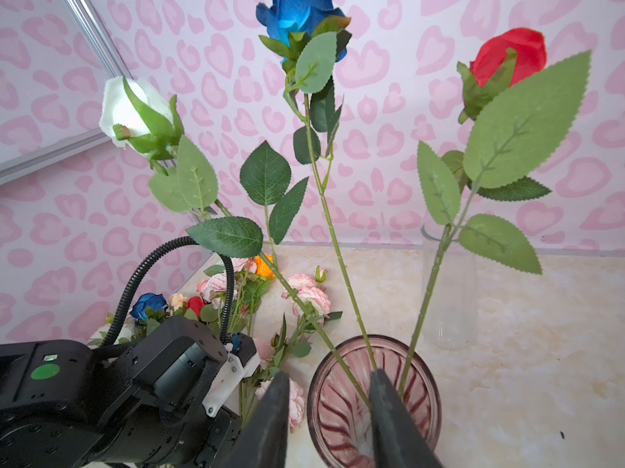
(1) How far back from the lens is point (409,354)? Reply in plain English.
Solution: From the lens, point (409,354) is about 7.8 in away.
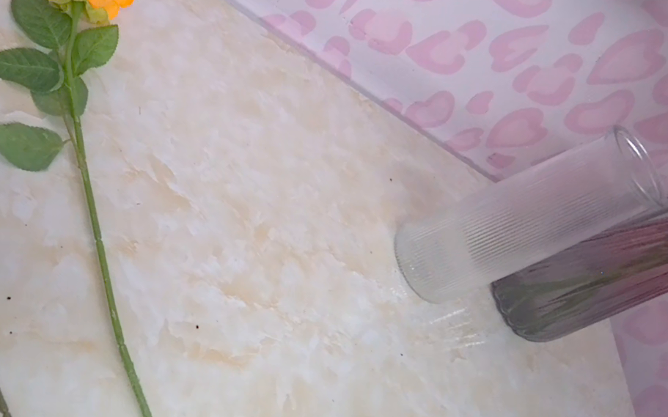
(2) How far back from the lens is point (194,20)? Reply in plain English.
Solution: From the lens, point (194,20) is about 18.4 in away.
